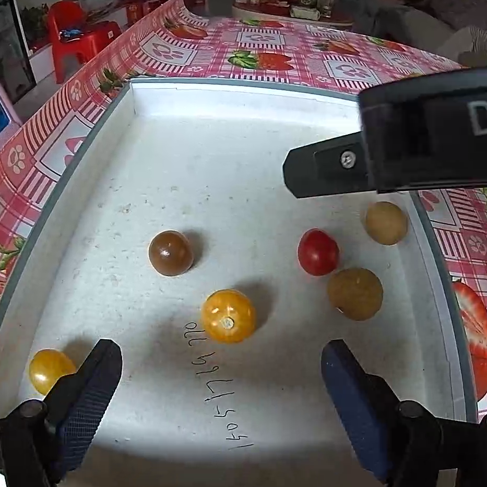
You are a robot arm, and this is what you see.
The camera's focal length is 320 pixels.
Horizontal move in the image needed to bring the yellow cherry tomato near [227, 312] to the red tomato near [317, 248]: right.
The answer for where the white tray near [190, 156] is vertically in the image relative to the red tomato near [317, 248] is up.
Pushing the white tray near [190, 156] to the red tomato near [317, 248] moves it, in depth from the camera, closer
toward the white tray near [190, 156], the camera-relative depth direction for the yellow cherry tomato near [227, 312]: farther
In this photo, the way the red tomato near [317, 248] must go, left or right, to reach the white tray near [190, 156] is left.
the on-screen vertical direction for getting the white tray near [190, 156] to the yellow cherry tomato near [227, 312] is down
